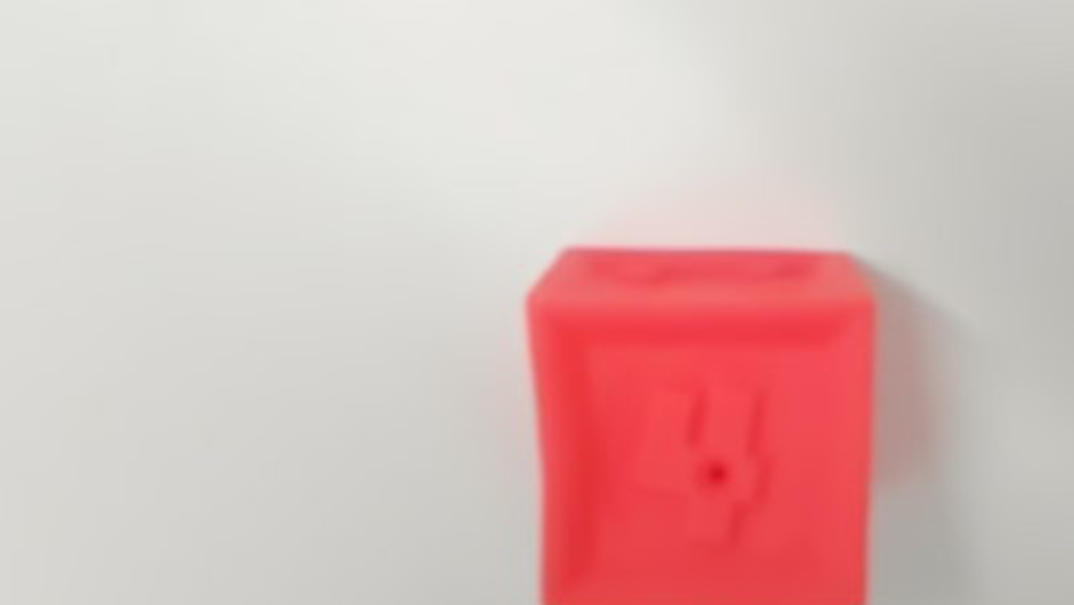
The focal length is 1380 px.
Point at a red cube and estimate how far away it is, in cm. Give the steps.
Position in the image: (704, 377)
Opposite edges: (542, 430), (871, 434)
Apparent size = sqrt((871 - 542)^2 + (434 - 430)^2) = 329 px
Actual size: about 5.3 cm
Distance = focal length * actual size / apparent size = 1380 * 5.3 / 329 = 22.2 cm
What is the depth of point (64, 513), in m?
0.277
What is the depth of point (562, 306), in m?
0.212
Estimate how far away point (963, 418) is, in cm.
27.2
